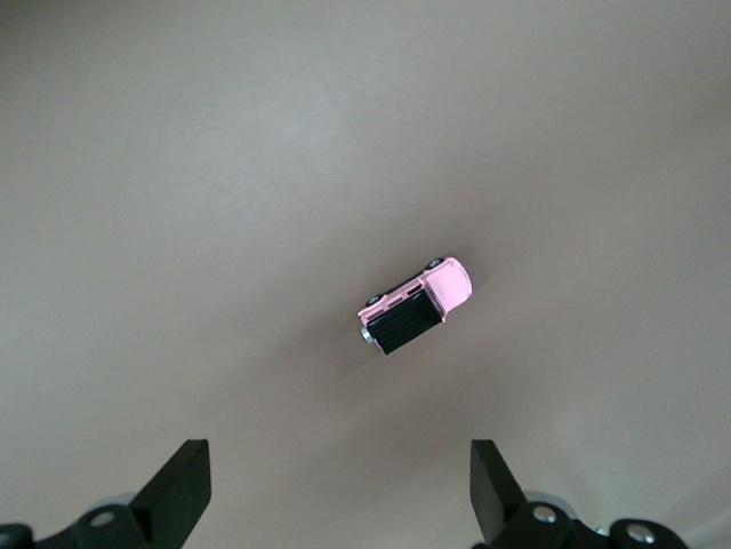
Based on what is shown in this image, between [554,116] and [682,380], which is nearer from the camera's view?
[554,116]

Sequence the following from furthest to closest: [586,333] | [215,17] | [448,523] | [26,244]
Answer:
[448,523]
[586,333]
[26,244]
[215,17]

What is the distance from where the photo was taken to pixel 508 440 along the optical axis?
56.0 centimetres

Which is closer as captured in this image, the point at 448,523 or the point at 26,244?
the point at 26,244

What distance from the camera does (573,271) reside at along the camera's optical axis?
1.699 feet

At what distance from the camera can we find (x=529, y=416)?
0.56 m

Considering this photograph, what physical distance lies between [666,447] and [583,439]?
12.2 centimetres

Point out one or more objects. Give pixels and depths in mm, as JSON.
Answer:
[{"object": "jeep", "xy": [414, 307], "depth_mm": 459}, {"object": "worktop", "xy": [173, 172], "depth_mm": 450}]

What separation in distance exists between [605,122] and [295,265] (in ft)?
1.23

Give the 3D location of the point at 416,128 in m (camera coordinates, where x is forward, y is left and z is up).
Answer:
(0.465, -0.050, 0.158)

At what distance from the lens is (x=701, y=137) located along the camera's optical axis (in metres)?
0.50

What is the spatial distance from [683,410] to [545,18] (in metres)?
0.51

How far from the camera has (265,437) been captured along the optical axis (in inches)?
20.75

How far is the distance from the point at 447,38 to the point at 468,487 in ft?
1.74

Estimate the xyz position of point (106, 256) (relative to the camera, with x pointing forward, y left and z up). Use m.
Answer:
(0.463, 0.276, 0.024)

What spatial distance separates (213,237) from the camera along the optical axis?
1.540 feet

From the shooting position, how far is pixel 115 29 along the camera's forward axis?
41.7cm

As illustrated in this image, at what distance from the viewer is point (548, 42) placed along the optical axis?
45.8 cm
